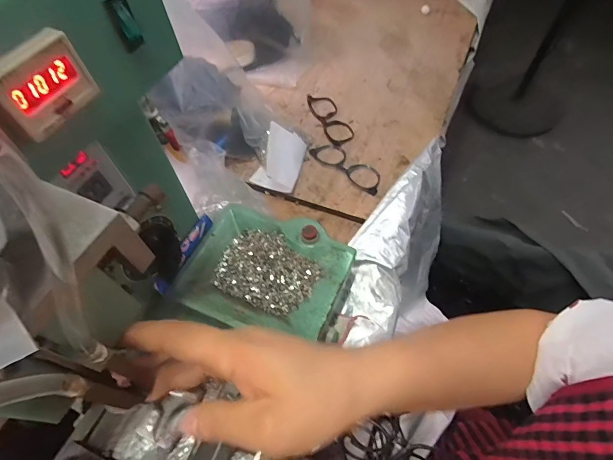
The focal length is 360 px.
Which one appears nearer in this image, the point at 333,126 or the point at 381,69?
the point at 333,126

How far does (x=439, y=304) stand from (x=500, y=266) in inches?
12.43

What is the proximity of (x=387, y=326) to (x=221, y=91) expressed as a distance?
48.5 centimetres

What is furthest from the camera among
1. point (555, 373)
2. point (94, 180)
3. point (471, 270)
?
point (471, 270)

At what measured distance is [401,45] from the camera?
1268mm

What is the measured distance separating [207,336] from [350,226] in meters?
0.442

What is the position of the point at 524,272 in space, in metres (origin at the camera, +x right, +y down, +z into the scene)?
(0.847, 0.167, 1.406)

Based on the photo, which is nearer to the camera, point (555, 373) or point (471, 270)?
point (555, 373)

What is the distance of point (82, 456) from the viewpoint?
244 mm

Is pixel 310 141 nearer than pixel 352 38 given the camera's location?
Yes

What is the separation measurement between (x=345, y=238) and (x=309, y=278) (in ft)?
0.542

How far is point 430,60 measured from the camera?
1.282 metres

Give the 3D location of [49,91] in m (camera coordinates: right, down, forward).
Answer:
(-0.134, -0.072, 0.189)

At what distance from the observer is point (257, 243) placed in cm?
50.3

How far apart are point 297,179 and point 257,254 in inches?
8.87

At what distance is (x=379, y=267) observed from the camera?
1.787 feet

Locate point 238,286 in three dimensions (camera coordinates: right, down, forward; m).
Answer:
(-0.089, 0.074, 0.472)

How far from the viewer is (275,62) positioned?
0.993 m

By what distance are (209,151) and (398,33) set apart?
1.007 metres

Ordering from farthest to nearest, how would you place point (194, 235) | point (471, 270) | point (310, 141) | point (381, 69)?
1. point (471, 270)
2. point (381, 69)
3. point (310, 141)
4. point (194, 235)

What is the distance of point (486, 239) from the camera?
4.544 feet

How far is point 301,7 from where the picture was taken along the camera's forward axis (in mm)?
1012

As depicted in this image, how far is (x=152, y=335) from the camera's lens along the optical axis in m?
0.210
